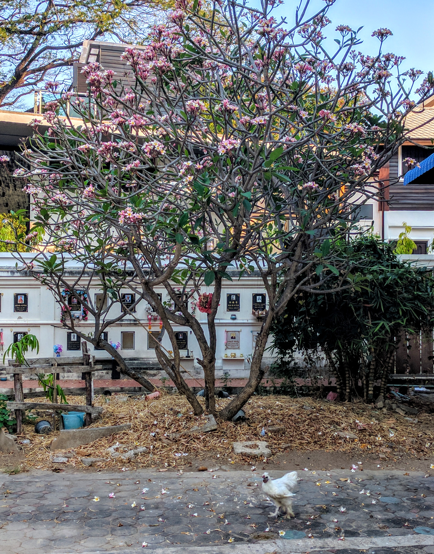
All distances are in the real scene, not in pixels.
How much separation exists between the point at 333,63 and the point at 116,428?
540cm

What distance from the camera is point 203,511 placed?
4844 mm

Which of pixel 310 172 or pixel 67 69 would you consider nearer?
pixel 310 172

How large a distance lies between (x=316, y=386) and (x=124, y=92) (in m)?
6.08

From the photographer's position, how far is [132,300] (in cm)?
1151

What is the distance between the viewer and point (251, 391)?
24.0 feet

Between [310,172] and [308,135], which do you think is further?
[310,172]

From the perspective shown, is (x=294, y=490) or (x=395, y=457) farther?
(x=395, y=457)

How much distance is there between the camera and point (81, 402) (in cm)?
907

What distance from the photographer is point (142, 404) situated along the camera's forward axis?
342 inches

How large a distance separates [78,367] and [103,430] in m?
0.99

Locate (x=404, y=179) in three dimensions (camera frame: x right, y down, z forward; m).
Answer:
(2.82, -1.46, 7.96)

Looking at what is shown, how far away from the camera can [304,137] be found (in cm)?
589

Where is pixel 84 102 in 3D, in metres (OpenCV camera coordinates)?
(-1.85, -2.44, 7.37)

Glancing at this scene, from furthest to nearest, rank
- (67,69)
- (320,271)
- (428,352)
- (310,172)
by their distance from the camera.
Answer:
1. (67,69)
2. (428,352)
3. (310,172)
4. (320,271)

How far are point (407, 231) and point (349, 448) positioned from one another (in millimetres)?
11228

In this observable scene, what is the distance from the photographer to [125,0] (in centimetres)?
1923

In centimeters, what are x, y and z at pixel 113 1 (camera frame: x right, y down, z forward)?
(-350, -928, 1778)

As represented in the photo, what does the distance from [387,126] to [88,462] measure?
18.2 feet

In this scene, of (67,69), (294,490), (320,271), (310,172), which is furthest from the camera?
(67,69)

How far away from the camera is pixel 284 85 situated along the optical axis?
6.98m

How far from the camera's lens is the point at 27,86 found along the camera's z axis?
21.1 meters

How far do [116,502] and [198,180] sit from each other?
331cm
